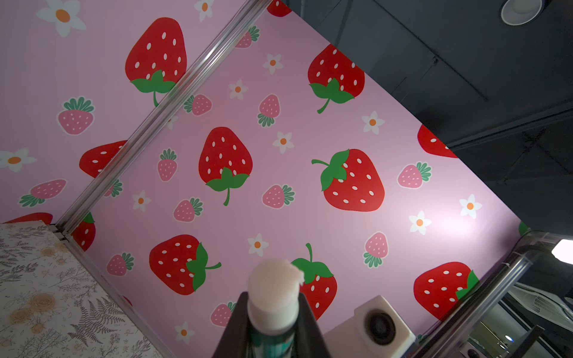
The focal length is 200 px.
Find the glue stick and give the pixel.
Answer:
(273,291)

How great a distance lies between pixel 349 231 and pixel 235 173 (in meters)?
0.37

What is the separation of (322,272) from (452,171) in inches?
17.85

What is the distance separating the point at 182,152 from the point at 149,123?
0.403 ft

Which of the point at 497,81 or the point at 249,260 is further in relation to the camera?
the point at 497,81

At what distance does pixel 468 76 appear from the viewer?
208.7cm

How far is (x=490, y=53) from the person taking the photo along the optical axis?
5.964ft

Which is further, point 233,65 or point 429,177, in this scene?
point 233,65

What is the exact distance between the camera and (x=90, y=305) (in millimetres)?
492

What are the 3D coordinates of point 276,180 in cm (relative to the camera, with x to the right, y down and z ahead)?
(-1.0, -1.6, 59.5)

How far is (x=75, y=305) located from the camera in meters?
0.47

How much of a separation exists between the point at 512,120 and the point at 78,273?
305.9cm

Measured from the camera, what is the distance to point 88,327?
0.45 metres

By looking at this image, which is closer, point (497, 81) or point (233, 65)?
point (233, 65)

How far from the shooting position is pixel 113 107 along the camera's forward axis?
51.9cm

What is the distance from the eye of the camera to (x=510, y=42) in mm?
1665

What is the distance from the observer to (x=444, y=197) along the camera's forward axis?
22.17 inches

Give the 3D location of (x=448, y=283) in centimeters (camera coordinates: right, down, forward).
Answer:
(47.3, 25.5, 56.0)
